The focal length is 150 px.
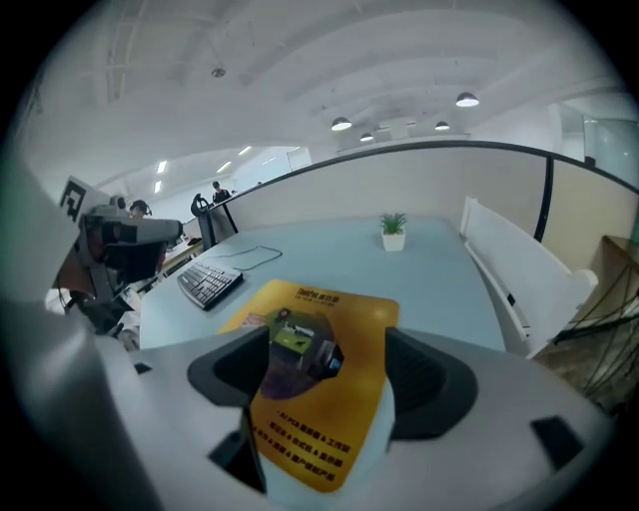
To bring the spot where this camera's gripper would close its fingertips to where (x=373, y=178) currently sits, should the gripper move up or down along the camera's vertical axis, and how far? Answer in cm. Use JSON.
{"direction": "up", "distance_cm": 34.2}

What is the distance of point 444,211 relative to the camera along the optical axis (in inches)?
18.29

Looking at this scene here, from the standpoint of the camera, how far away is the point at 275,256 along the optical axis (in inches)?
18.63

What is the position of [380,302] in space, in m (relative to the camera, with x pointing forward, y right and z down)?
(0.224, 0.089, 0.080)

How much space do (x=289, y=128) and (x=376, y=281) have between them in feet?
16.978

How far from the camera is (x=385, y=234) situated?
0.336m

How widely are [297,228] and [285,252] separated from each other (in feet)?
0.785

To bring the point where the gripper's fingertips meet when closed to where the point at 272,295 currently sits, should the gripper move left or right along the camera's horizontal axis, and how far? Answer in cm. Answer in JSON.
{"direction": "left", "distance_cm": 10.5}

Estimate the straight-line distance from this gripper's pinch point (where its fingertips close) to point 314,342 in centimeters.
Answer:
11.0

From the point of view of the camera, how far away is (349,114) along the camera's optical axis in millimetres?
4709

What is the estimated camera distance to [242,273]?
1.262 ft

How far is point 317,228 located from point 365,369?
0.551 m

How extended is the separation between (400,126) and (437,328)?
7370 mm

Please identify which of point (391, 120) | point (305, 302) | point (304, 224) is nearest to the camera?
point (305, 302)

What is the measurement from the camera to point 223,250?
0.719 m

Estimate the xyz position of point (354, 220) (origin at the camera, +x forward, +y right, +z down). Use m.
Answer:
(0.610, 0.126, -0.136)

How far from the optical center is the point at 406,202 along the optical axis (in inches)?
20.44

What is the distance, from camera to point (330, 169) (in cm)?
58.6

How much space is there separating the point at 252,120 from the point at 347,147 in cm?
438.0

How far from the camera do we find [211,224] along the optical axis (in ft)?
3.180

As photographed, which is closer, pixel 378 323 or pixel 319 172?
pixel 378 323

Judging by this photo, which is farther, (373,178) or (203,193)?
(203,193)

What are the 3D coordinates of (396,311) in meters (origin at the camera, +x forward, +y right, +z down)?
(0.202, 0.107, 0.088)

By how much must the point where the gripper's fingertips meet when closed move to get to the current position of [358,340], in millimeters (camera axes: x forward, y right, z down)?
(71, 52, 63)

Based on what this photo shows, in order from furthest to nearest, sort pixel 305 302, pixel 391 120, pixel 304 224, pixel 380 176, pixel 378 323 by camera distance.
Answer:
1. pixel 391 120
2. pixel 304 224
3. pixel 380 176
4. pixel 305 302
5. pixel 378 323

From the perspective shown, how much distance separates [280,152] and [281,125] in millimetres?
1616
